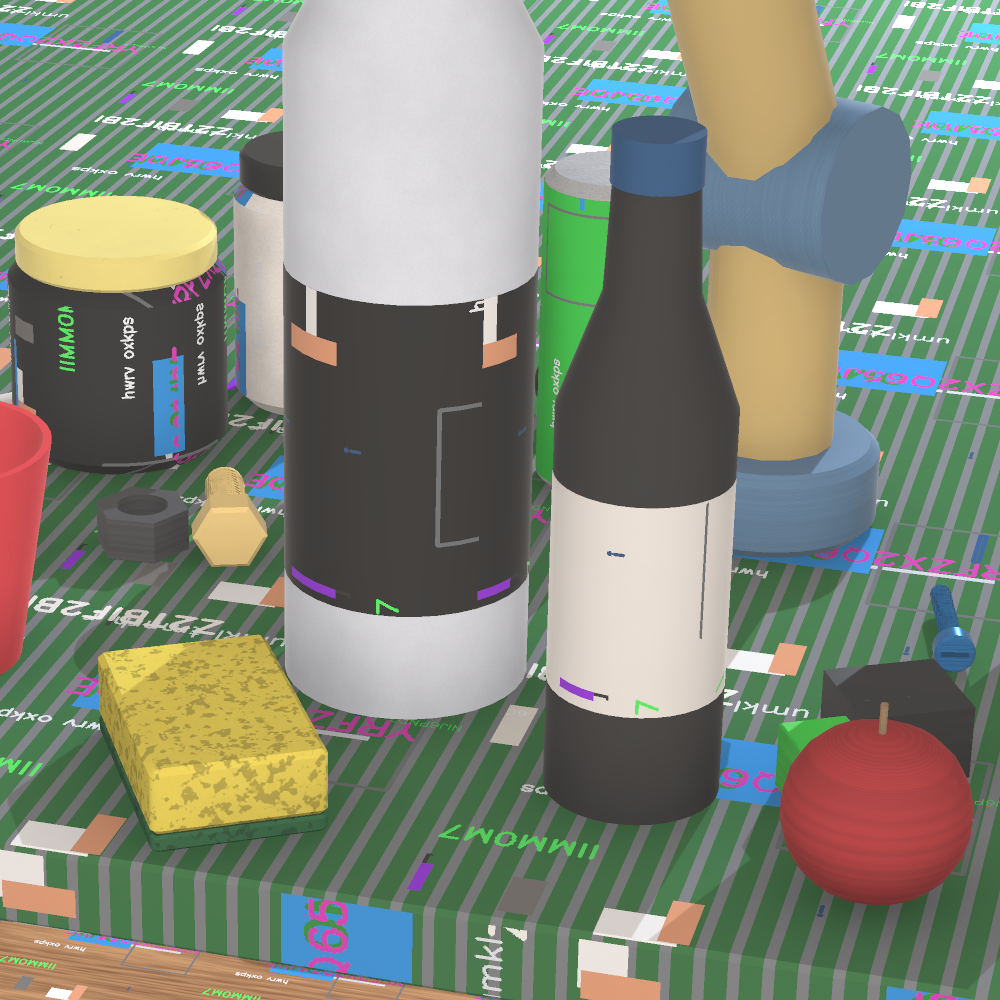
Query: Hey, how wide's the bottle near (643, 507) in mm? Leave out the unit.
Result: 59
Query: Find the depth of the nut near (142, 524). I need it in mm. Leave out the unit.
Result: 1265
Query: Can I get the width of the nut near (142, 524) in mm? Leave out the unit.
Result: 35
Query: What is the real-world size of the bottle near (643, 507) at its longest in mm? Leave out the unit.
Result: 235
